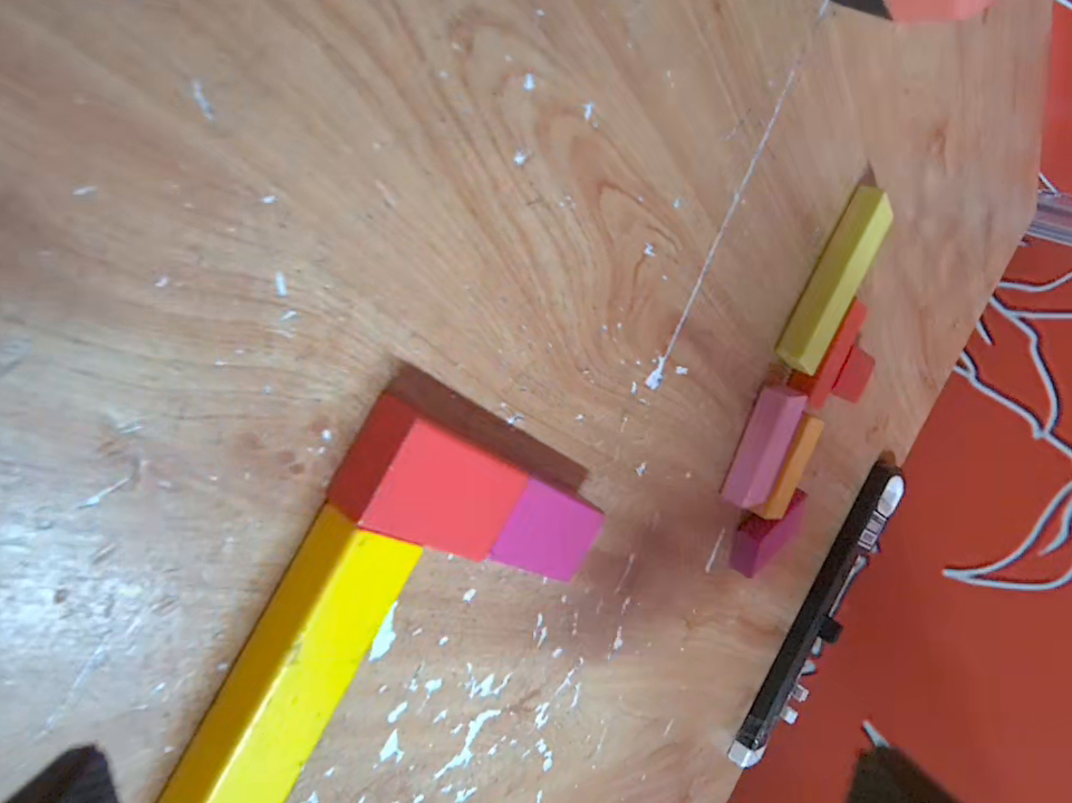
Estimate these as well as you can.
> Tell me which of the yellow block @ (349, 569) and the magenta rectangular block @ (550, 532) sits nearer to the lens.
the yellow block
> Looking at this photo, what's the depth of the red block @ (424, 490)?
19.8 centimetres
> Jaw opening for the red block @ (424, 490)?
3.0 centimetres
